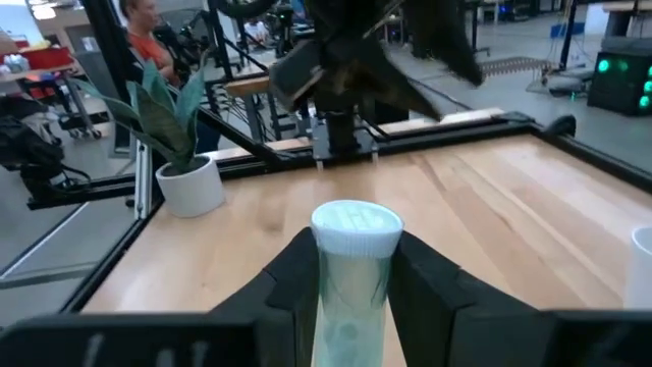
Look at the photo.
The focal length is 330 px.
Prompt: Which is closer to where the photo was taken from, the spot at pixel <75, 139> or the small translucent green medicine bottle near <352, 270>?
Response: The small translucent green medicine bottle near <352, 270>.

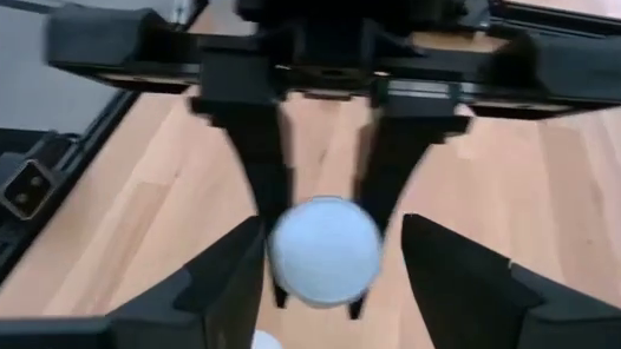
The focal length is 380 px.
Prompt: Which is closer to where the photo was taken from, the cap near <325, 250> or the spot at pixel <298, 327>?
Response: The cap near <325, 250>.

